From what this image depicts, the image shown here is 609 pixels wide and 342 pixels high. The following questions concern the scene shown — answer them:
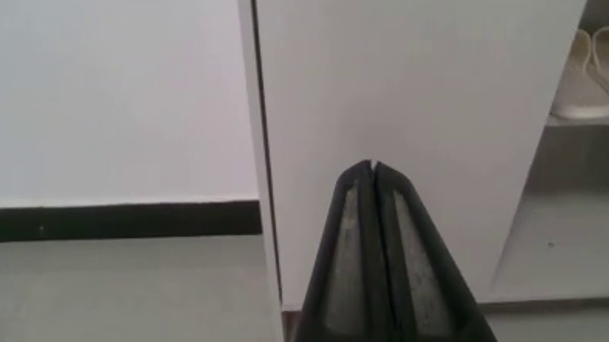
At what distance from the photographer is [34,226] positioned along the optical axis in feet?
2.479

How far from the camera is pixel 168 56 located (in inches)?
24.18

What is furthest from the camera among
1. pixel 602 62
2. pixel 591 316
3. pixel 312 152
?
pixel 591 316

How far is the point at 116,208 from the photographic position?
740 mm

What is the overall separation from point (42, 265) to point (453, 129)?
0.631 metres

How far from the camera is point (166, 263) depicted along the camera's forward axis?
73.8 cm

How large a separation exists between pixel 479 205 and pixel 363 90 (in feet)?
0.522

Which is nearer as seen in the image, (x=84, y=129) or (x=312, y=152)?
(x=312, y=152)

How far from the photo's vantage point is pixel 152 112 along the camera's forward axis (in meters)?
0.658

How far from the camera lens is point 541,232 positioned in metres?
0.604

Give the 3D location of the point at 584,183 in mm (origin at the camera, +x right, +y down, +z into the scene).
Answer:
(379, 16, 667)

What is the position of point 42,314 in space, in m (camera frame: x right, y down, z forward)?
(-0.350, 0.193, 0.685)

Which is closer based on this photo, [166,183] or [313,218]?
[313,218]

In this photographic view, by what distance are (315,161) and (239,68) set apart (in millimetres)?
269

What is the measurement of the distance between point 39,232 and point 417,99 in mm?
629

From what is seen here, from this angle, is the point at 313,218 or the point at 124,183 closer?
the point at 313,218

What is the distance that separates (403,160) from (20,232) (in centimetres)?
61.9

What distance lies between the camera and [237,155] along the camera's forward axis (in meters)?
0.699

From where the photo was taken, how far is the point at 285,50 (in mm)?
341

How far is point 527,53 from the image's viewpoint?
1.146ft

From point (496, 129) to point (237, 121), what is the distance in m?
0.366

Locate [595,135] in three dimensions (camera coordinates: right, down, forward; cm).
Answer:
(40.1, -4.9, 68.2)

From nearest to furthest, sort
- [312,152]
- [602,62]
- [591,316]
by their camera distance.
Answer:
[312,152]
[602,62]
[591,316]
